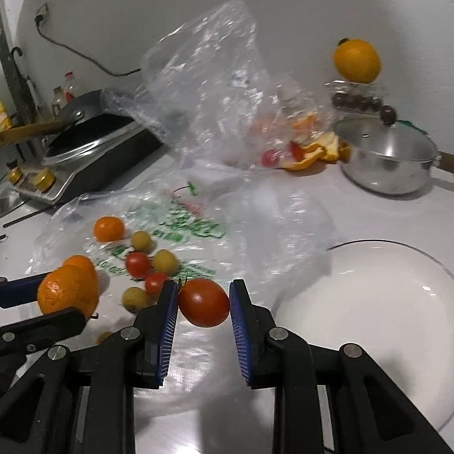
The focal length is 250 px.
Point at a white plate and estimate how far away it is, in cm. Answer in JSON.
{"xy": [383, 296], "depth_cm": 16.4}
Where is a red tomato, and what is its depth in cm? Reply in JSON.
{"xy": [203, 302], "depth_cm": 11.2}
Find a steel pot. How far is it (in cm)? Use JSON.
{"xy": [386, 159], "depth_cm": 23.3}
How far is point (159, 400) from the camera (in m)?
0.15
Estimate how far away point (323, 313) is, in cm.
17.1
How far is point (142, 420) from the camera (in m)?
0.14
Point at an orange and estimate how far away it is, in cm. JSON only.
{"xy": [69, 286], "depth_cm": 12.9}
